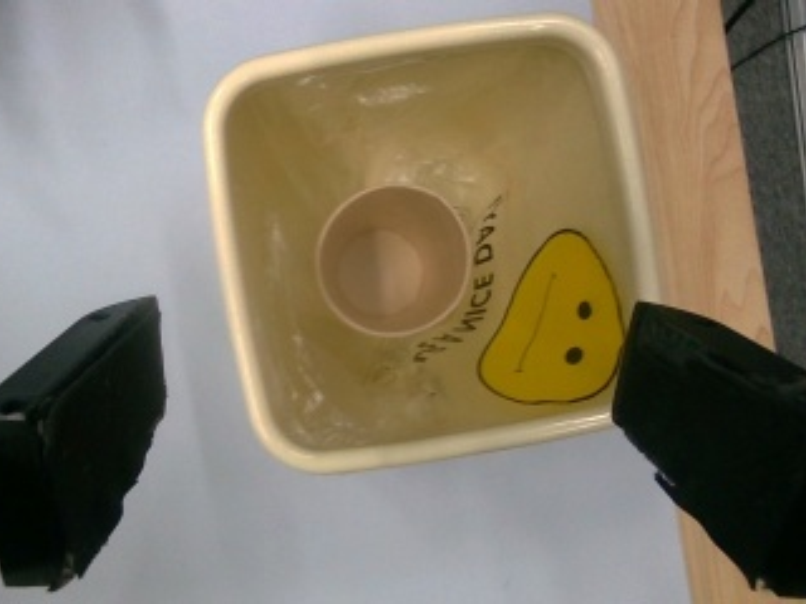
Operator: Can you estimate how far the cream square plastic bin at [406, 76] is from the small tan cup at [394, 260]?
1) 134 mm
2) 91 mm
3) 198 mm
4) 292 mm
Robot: 1
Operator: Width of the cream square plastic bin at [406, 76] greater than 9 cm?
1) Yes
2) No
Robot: 1
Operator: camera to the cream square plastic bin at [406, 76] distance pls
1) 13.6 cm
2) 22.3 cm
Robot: 2
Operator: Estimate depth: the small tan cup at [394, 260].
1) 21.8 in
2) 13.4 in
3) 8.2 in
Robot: 2
